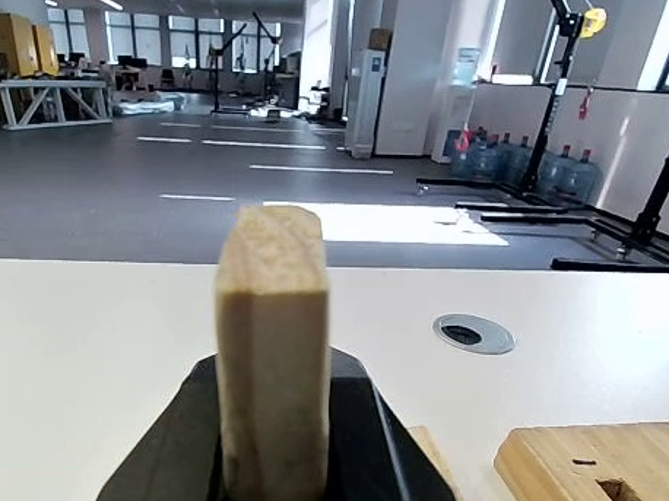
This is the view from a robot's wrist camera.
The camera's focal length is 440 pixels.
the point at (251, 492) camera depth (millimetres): 55
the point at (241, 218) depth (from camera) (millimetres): 69
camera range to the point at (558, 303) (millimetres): 428
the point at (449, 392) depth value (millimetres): 282
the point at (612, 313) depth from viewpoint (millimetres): 418
